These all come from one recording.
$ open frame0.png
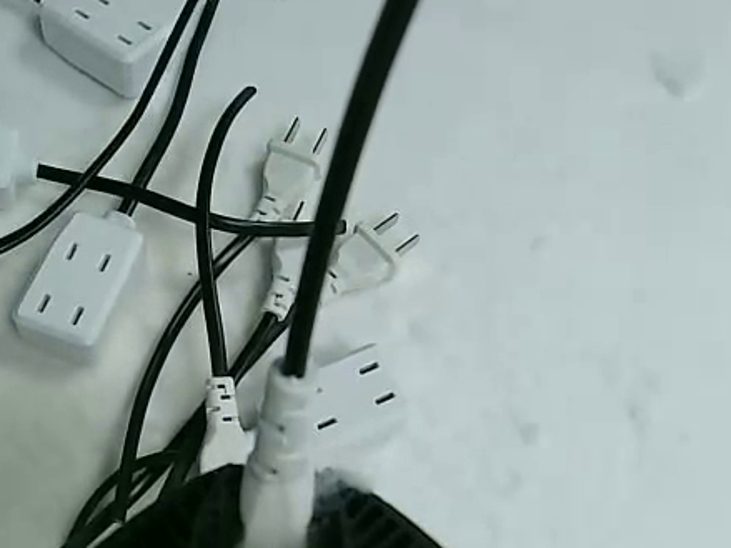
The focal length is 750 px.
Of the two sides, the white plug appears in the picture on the left.
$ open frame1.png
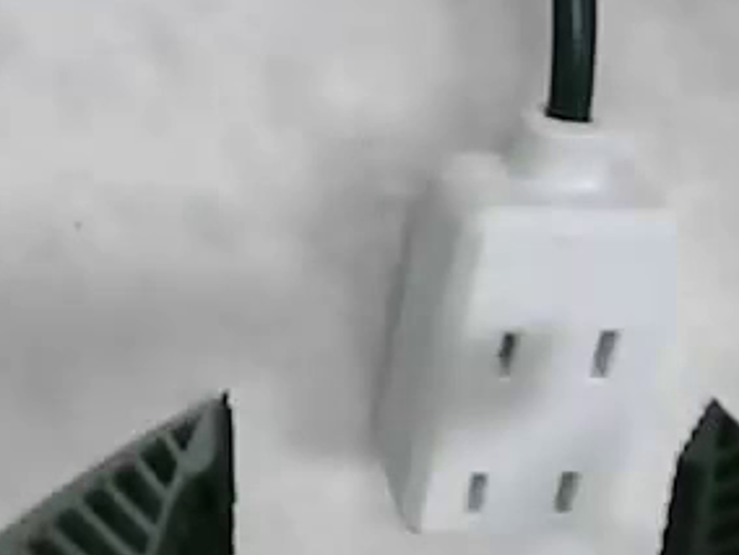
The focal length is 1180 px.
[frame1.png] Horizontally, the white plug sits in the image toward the right.
